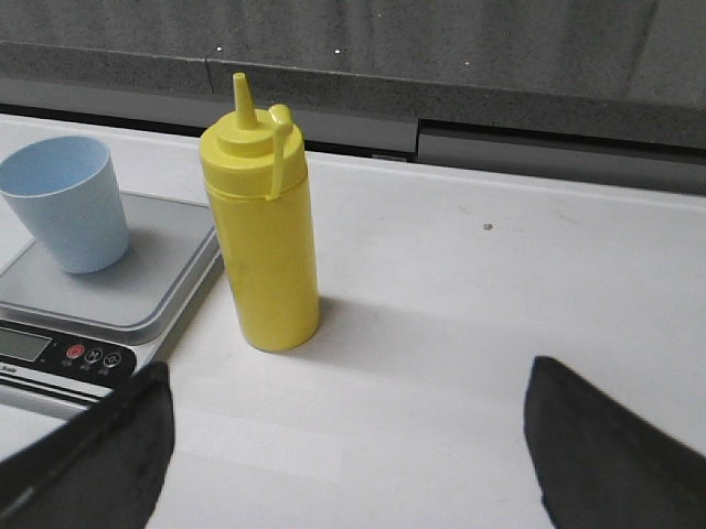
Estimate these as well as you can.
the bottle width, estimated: 5.7 cm
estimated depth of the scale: 39.8 cm
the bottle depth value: 29.5 cm
